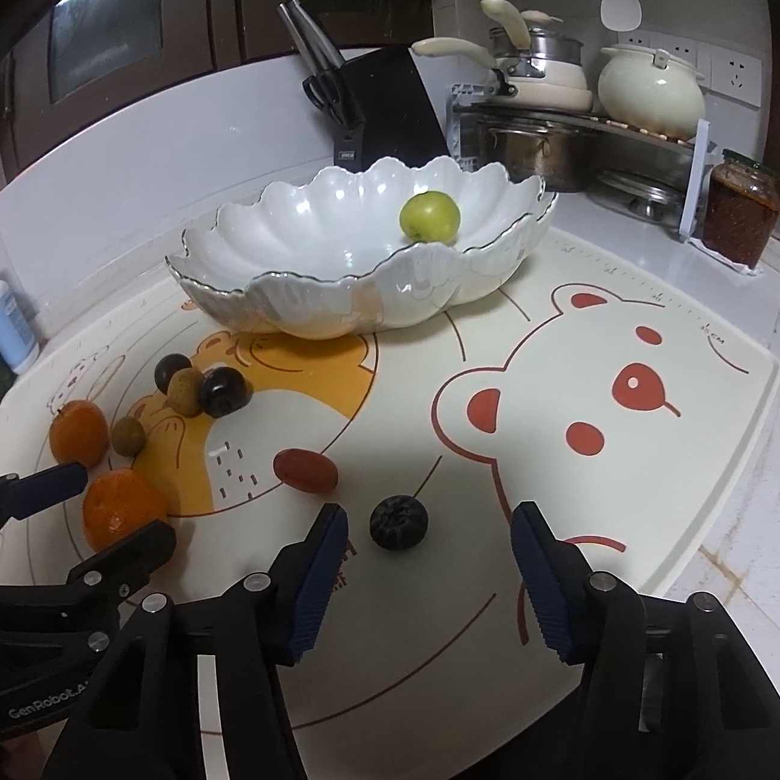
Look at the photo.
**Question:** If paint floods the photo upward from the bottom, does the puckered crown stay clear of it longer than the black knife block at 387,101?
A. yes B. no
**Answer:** B. no

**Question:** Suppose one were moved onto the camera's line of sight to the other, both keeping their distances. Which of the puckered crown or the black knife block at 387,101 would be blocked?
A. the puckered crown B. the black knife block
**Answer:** B. the black knife block

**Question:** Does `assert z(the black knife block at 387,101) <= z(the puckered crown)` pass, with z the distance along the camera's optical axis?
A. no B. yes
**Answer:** A. no

